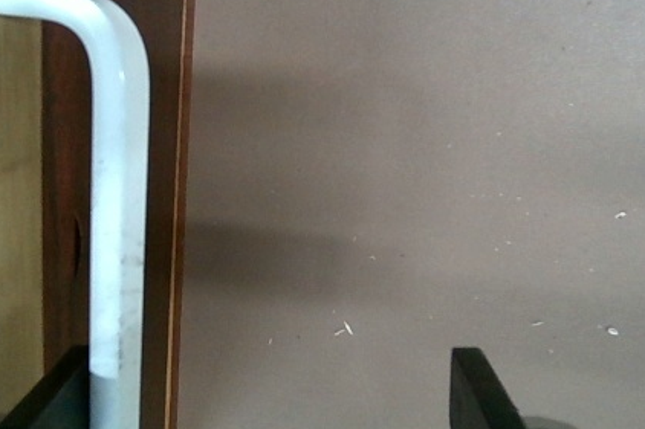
What lateral offset do the fingertips have to make up to be aligned with the handle?
1. 1.1 inches to the right
2. 1.1 inches to the left
Answer: 2. 1.1 inches to the left
wrist cam: the handle above or below the jaws' center line, how far
1. 3.5 inches down
2. 3.5 inches up
Answer: 2. 3.5 inches up
How far is the handle from where the picture was taken?
1. 2.6 inches
2. 4.5 inches
3. 1.5 inches
4. 0.9 inches
Answer: 2. 4.5 inches
